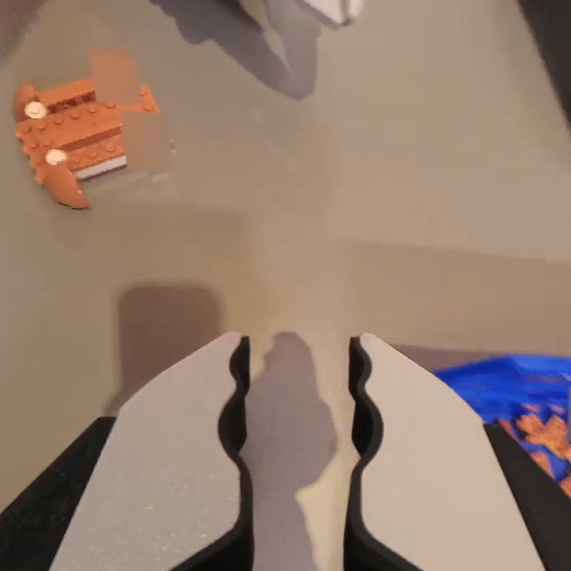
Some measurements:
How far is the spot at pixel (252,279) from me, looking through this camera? Looking through the camera, the spot at pixel (252,279) is about 24.3 centimetres away.
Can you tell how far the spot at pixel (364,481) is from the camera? By my estimate, the spot at pixel (364,481) is 7.5 centimetres from the camera.
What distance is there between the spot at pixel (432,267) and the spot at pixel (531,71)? Taking depth into account, the spot at pixel (432,267) and the spot at pixel (531,71) are 13.3 centimetres apart.
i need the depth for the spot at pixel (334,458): The camera sees the spot at pixel (334,458) at a depth of 22.2 centimetres.
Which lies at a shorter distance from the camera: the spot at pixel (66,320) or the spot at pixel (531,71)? In the comparison between the spot at pixel (66,320) and the spot at pixel (531,71), the closer to the camera is the spot at pixel (66,320).
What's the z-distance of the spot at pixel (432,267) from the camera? The spot at pixel (432,267) sits 25.4 centimetres from the camera.
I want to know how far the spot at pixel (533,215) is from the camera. Measured from the camera, the spot at pixel (533,215) is 26.7 centimetres away.
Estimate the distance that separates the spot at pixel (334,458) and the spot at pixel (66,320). A string stretched from the spot at pixel (334,458) to the spot at pixel (66,320) would measure 14.7 centimetres.
